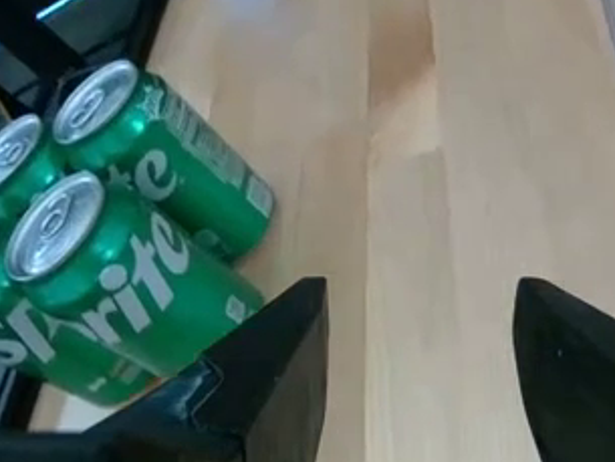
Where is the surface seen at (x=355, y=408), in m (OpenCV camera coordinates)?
(0.022, 0.079, 0.296)

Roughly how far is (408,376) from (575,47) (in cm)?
19.6

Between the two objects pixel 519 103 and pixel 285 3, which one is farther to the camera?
pixel 285 3

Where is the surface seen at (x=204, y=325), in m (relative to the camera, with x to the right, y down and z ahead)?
(-0.048, 0.044, 0.314)

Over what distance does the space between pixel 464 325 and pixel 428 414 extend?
0.041 metres

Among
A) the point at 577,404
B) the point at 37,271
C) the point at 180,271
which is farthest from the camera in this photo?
the point at 180,271

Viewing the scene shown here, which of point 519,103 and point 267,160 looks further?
point 267,160

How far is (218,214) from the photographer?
1.197 feet

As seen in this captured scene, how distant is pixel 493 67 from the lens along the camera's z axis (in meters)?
0.363

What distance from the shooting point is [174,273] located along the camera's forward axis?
0.971ft

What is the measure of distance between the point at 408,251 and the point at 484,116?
0.290 feet

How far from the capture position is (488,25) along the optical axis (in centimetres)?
38.6

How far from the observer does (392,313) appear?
31.2 cm

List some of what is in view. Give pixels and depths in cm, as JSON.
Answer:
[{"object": "green cans", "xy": [87, 261], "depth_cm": 27.4}]

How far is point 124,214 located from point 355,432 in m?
0.138

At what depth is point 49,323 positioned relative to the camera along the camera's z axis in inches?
12.76

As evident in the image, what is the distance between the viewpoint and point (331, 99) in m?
0.432

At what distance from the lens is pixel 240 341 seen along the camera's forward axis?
0.082 metres
